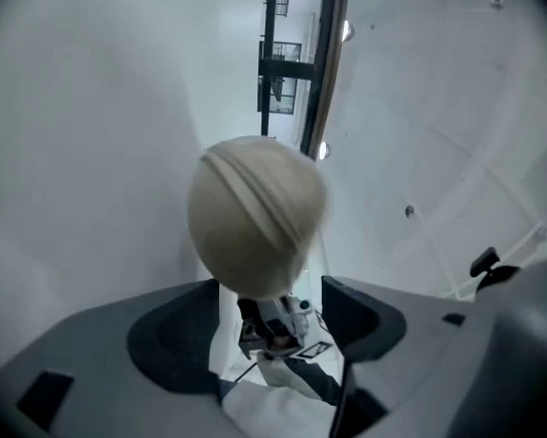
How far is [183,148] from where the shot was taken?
0.122m

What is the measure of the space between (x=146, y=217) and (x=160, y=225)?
0.054 feet

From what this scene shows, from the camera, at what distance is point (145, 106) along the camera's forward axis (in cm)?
6.7

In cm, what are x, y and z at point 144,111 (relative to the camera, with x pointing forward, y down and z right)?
(6.7, -7.0, -8.6)

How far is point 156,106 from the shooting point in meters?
0.076

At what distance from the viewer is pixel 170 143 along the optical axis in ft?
0.332

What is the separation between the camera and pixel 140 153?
72 mm

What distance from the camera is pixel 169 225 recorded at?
0.360 feet

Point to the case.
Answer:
[256,209]

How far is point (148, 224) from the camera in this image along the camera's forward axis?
0.278 feet

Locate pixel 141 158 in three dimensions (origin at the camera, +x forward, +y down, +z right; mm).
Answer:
(73, -37, -84)

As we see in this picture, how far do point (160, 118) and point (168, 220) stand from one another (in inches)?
3.16

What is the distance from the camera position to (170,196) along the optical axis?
111mm
